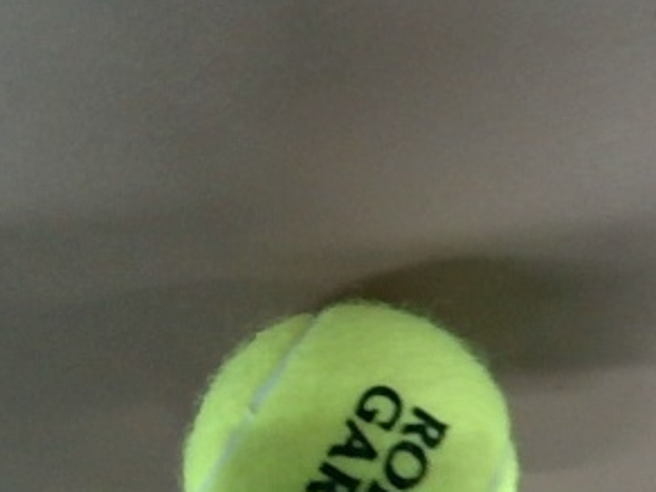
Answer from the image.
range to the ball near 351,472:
16 centimetres
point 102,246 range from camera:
21 centimetres
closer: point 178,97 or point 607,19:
point 607,19
